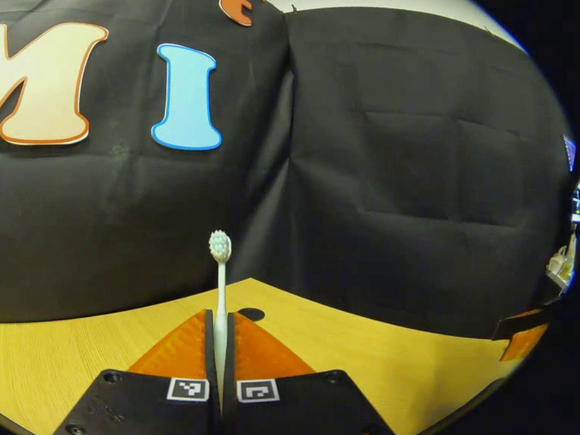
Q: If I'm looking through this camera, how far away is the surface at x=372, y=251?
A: 70.0 cm.
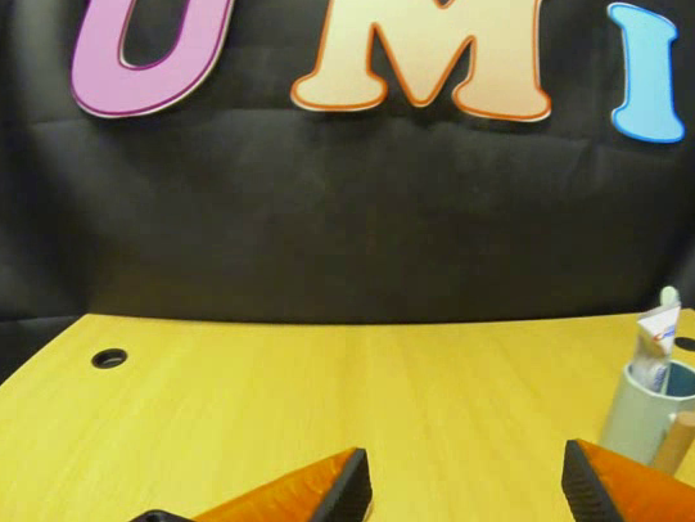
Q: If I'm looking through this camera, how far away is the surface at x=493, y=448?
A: 31.1 cm.
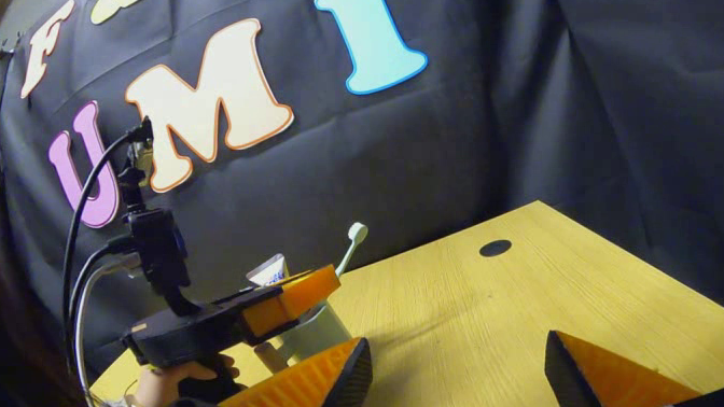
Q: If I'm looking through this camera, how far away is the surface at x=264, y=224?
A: 73.7 cm.
